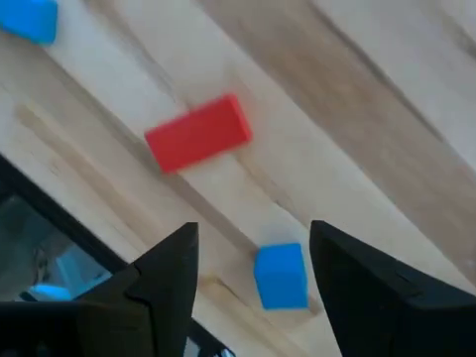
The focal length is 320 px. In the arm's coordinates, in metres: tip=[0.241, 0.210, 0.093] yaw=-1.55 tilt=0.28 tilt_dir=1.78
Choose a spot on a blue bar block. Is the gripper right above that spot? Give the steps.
Blue bar block: pixel (26, 18)
Where the gripper would land: (289, 145)
Gap right in the picture: about -0.159 m
Gap up in the picture: about 0.073 m
Picture right, in the arm's axes = (cos(yaw), sin(yaw)) = (cos(-1.55), sin(-1.55)) = (0.021, -1.000)
Picture up, in the arm's axes = (-sin(yaw), cos(yaw)) = (1.000, 0.021)
Move = gap right * picture right + gap up * picture up = -0.159 * (0.021, -1.000) + 0.073 * (1.000, 0.021) = (0.070, 0.161) m
Target = tip + move = (0.241, 0.210) + (0.070, 0.161) = (0.311, 0.371) m
Distance to move = sqrt(0.070^2 + 0.161^2) = 0.176 m
Lined up (within 0.02 m)? 0.176 >= 0.02, so no
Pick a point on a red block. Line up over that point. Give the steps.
Red block: pixel (211, 130)
Where the gripper would land: (289, 145)
Gap right in the picture: about -0.046 m
Gap up in the picture: about 0.010 m
Picture right, in the arm's axes = (cos(yaw), sin(yaw)) = (cos(-1.55), sin(-1.55)) = (0.021, -1.000)
Picture up, in the arm's axes = (-sin(yaw), cos(yaw)) = (1.000, 0.021)
Move = gap right * picture right + gap up * picture up = -0.046 * (0.021, -1.000) + 0.010 * (1.000, 0.021) = (0.009, 0.046) m
Target = tip + move = (0.241, 0.210) + (0.009, 0.046) = (0.250, 0.256) m
Distance to move = sqrt(0.009^2 + 0.046^2) = 0.047 m
Lined up to begin with (within 0.02 m)? 0.047 >= 0.02, so no
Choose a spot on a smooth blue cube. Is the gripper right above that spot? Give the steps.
Smooth blue cube: pixel (279, 266)
Where the gripper would land: (289, 145)
Gap right in the picture: about 0.001 m
Gap up in the picture: about -0.075 m
Picture right, in the arm's axes = (cos(yaw), sin(yaw)) = (cos(-1.55), sin(-1.55)) = (0.021, -1.000)
Picture up, in the arm's axes = (-sin(yaw), cos(yaw)) = (1.000, 0.021)
Move = gap right * picture right + gap up * picture up = 0.001 * (0.021, -1.000) + (-0.075) * (1.000, 0.021) = (-0.075, -0.003) m
Target = tip + move = (0.241, 0.210) + (-0.075, -0.003) = (0.166, 0.207) m
Distance to move = sqrt((-0.075)^2 + (-0.003)^2) = 0.075 m
Lined up (within 0.02 m)? 0.075 >= 0.02, so no
